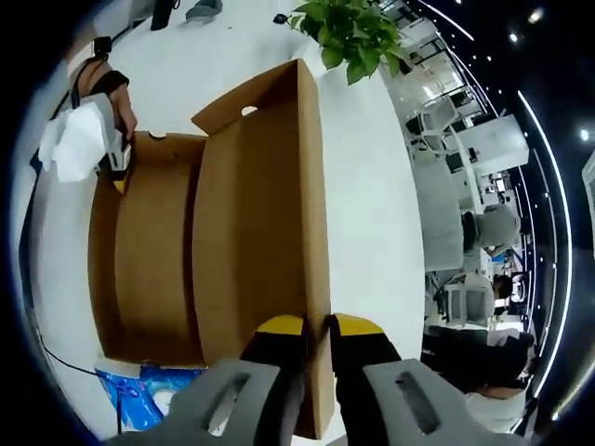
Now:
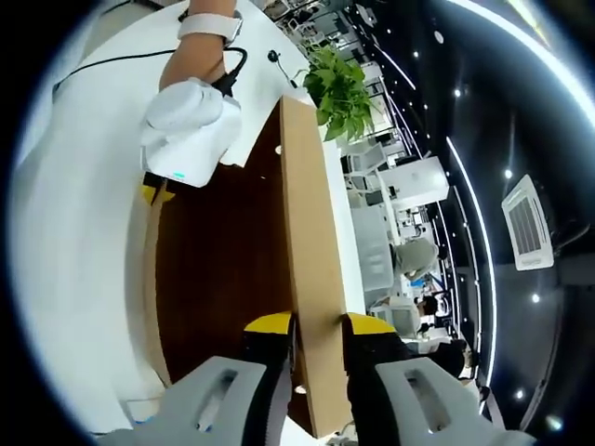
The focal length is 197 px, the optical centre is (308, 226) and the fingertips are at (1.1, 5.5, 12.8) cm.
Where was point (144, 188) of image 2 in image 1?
[115, 183]
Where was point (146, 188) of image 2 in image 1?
[116, 183]
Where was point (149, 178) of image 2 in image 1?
[114, 175]
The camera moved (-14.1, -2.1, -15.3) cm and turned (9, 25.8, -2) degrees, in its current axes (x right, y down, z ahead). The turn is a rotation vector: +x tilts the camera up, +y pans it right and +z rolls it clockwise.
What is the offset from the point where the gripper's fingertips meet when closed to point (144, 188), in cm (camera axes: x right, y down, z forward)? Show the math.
Same point in image 1: (115, 183)
Lens distortion: too large to triangulate
Depth by eye ≈ 19.2 cm
Right of the camera ≈ -22.1 cm
Down from the camera ≈ -5.1 cm
Offset = (right, down, depth) - fingertips = (-22.1, -5.1, 19.2) - (1.1, 5.5, 12.8) = (-23.2, -10.6, 6.4) cm
Between the fingers? no
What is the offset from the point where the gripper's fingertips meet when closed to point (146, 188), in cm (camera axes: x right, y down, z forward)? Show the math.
Same point in image 1: (116, 183)
Lens distortion: too large to triangulate
Depth by eye ≈ 19.1 cm
Right of the camera ≈ -21.6 cm
Down from the camera ≈ -5.1 cm
Offset = (right, down, depth) - fingertips = (-21.6, -5.1, 19.1) - (1.1, 5.5, 12.8) = (-22.7, -10.6, 6.3) cm
Between the fingers? no
